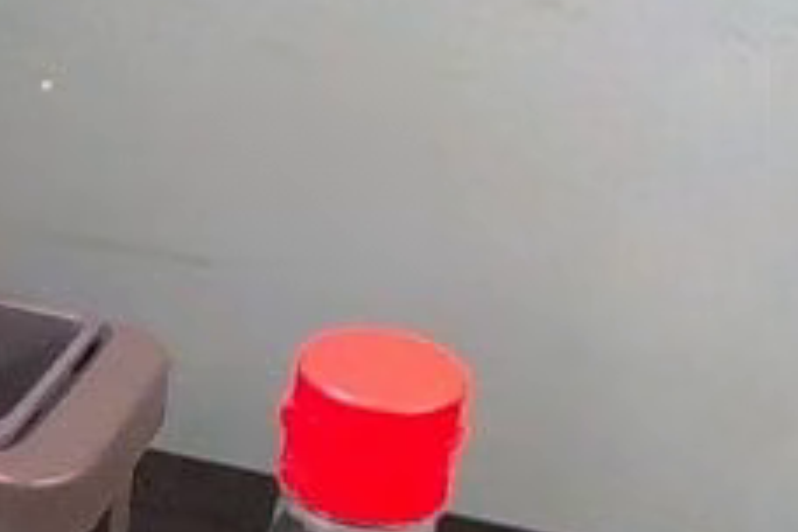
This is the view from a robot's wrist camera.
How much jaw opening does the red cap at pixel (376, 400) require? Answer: Somewhere near 1.2 in.
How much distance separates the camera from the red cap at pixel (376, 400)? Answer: 8.5 in from the camera.
